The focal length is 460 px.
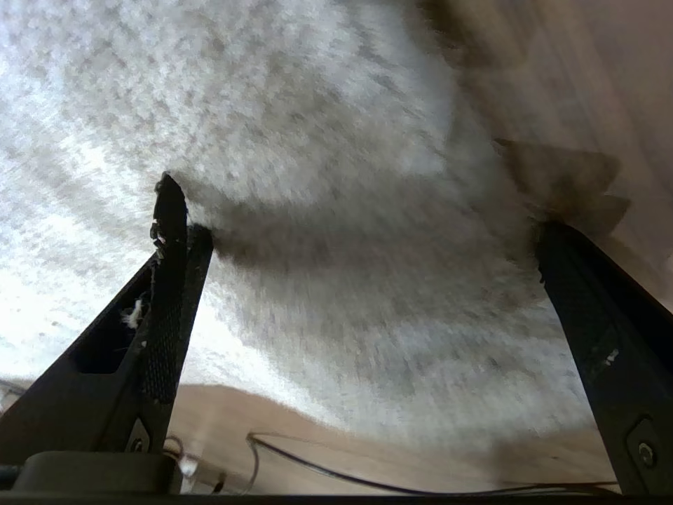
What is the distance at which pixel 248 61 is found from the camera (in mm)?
111

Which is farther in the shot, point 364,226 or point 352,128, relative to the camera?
point 364,226

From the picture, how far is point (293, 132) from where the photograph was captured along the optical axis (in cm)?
12.7

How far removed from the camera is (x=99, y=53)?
0.121 meters

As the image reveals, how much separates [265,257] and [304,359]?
8.6cm

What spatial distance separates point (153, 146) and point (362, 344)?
0.127 meters

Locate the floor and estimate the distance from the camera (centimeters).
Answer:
(657, 105), 9.2 centimeters

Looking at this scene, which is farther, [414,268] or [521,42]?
[414,268]

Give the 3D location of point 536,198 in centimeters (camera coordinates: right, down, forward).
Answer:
(5.5, -1.5, 12.4)

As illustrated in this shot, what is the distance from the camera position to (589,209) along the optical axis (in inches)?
4.79

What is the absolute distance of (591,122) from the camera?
3.92 inches

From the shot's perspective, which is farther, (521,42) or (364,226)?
(364,226)

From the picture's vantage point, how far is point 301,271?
18.6cm

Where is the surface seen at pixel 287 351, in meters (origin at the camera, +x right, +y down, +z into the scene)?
(-0.027, 0.054, 0.246)

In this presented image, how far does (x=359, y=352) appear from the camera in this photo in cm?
22.5

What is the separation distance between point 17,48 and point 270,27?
0.254 feet

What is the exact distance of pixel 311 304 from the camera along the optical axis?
0.663ft

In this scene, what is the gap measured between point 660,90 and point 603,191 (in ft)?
0.100
